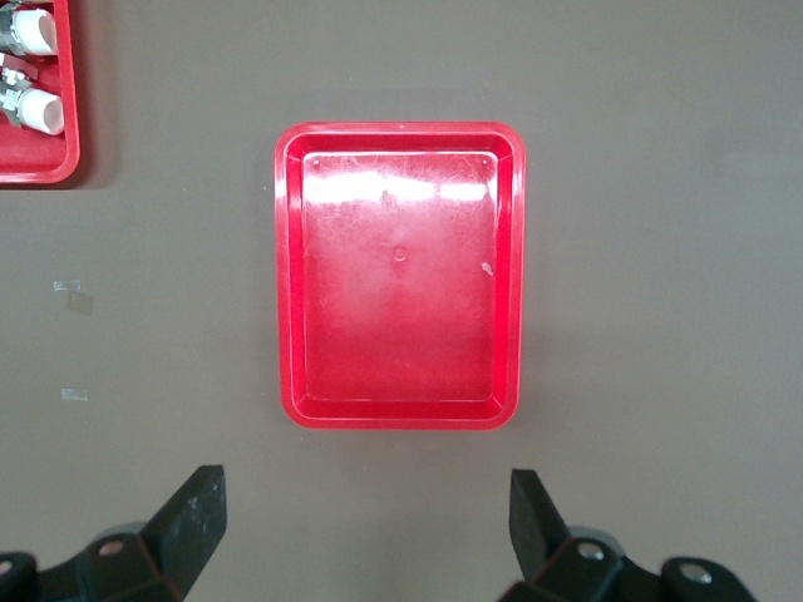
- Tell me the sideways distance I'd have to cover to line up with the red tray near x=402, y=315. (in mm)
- 12 mm right.
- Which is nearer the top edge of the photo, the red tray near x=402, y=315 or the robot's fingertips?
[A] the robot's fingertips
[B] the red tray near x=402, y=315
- [B] the red tray near x=402, y=315
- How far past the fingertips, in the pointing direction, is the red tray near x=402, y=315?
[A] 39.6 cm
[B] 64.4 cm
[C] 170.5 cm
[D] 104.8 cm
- [A] 39.6 cm
